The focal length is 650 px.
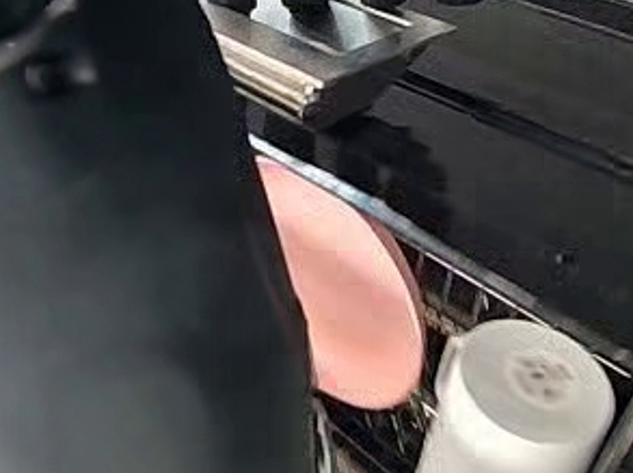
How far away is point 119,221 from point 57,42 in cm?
1.5

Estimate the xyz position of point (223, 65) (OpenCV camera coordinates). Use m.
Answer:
(-0.009, -0.017, 0.063)

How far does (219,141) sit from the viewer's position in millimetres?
61

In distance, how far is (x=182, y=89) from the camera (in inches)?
2.23

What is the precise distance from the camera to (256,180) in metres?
0.07

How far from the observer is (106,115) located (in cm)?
5.2

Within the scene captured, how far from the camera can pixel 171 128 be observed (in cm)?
5.6

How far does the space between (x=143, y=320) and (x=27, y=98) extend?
0.02 metres

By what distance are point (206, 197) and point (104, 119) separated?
0.01 m

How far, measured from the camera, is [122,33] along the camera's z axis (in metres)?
0.05

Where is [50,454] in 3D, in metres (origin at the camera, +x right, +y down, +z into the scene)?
(-0.024, 0.019, 0.064)

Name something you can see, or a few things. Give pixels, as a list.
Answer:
- white cup [510,443]

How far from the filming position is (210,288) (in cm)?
6.3

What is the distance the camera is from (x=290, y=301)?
2.99 inches
